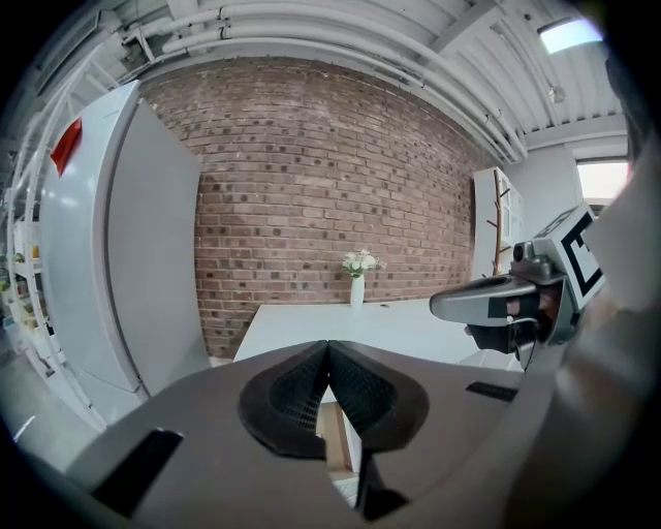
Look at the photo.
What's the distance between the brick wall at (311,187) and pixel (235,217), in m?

~0.439 metres

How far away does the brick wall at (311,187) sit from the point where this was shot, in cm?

~80.9 centimetres

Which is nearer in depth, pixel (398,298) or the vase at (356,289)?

the vase at (356,289)

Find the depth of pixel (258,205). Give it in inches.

~29.7 inches

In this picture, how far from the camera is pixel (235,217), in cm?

~73.4 centimetres

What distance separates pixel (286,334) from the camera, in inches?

~22.6 inches

